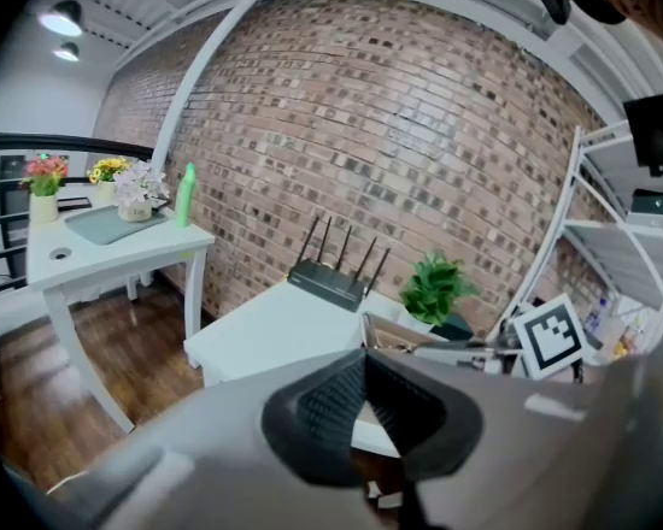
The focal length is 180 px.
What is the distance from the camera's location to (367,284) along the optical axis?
2.521 feet

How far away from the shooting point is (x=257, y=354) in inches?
11.89

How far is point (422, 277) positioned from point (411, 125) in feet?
2.037

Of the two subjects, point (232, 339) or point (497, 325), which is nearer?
point (232, 339)

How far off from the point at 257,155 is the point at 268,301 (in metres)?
0.722

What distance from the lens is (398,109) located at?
22.37 inches

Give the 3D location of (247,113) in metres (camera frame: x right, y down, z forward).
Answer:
(-0.451, -0.767, 0.739)

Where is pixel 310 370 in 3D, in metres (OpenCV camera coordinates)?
(-0.011, 0.050, 0.080)

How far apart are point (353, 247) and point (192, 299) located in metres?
0.706

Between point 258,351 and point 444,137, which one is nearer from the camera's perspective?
point 258,351

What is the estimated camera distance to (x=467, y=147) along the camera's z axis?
529 millimetres

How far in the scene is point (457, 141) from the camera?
535 millimetres

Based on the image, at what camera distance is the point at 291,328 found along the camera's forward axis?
0.398 m

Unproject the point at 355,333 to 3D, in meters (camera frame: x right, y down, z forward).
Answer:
(0.059, 0.178, 0.453)

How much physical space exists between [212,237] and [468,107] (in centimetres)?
115.5

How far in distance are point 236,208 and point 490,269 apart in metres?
1.223

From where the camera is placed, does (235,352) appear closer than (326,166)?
Yes

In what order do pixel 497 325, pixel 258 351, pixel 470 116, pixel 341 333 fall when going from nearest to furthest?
pixel 258 351
pixel 341 333
pixel 470 116
pixel 497 325

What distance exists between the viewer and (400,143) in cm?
60.4

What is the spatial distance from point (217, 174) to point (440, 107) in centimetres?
112.1

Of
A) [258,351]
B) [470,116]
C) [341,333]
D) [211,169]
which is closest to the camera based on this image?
[258,351]

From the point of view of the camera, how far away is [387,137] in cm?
61.2

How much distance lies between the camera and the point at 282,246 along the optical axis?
32.99 inches
